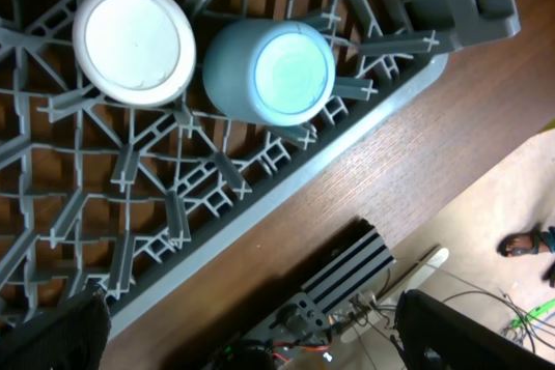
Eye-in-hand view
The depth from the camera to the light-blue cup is 18 cm.
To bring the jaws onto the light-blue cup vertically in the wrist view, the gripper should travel 5 cm up.
